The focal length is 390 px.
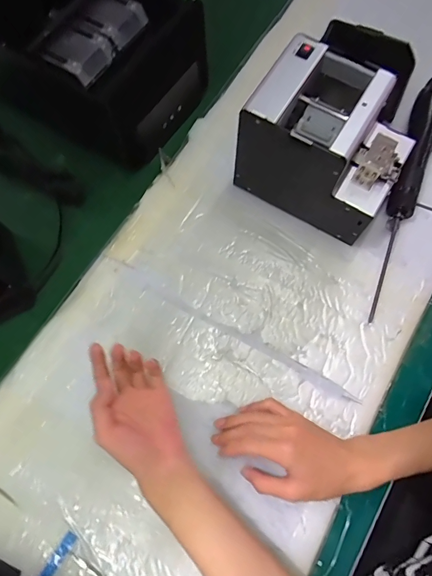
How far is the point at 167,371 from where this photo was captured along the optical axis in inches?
17.92

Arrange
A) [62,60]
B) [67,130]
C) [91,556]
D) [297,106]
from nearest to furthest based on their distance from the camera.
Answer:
[91,556] < [297,106] < [62,60] < [67,130]

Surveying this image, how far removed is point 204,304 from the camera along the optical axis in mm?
487

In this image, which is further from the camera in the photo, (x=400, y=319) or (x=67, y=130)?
(x=67, y=130)

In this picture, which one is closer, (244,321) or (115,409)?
(115,409)

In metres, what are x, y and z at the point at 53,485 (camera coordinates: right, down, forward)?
(-0.178, 0.215, 0.417)

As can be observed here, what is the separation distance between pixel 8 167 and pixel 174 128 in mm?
252

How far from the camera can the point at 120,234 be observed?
52.4 cm

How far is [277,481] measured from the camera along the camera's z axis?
0.38 meters

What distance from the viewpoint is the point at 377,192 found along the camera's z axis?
1.490 feet

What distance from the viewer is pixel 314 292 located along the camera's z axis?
1.615 feet

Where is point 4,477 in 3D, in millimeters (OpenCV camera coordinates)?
(-232, 208, 419)

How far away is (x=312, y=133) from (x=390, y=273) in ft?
0.67

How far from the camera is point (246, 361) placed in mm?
463

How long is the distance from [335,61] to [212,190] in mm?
206

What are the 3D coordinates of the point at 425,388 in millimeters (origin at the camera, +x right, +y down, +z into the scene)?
(249, 120, 464)

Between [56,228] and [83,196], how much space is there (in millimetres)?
59

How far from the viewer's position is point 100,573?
0.39m

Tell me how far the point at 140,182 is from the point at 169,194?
4.8 cm

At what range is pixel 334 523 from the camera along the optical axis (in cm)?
41.6

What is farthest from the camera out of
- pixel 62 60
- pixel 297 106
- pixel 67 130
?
pixel 67 130

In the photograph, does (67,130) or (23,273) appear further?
(67,130)

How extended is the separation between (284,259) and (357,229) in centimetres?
9.5
